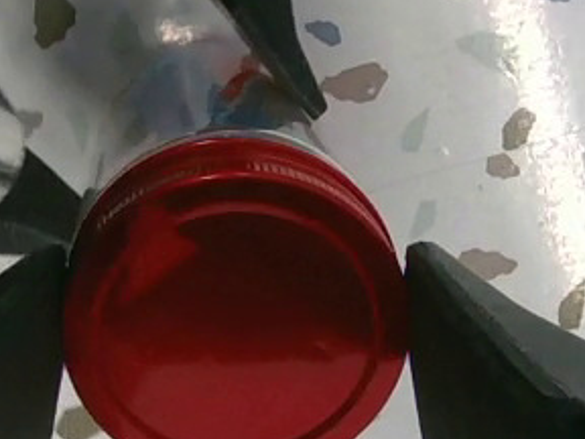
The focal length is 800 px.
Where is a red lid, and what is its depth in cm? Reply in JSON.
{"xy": [238, 301], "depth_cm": 13.8}
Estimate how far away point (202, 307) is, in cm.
13.8
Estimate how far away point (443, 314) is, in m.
0.12
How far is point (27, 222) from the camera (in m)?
0.18
